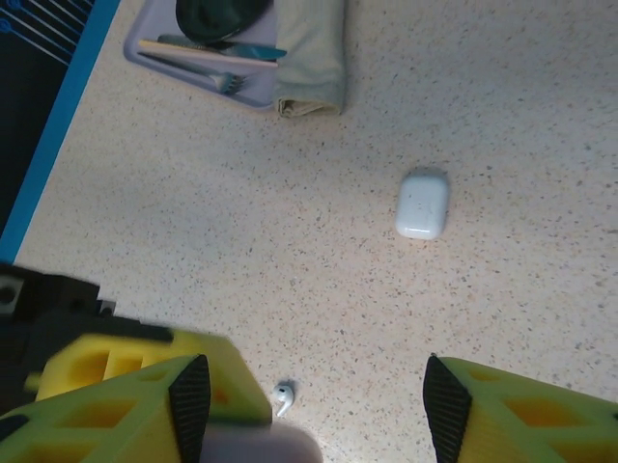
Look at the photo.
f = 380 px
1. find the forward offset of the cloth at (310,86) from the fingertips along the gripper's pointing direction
The cloth at (310,86) is 35.5cm ahead.
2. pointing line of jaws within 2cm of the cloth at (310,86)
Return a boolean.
false
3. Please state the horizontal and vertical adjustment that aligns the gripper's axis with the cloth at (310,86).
It's 0.3cm left and 3.8cm up.
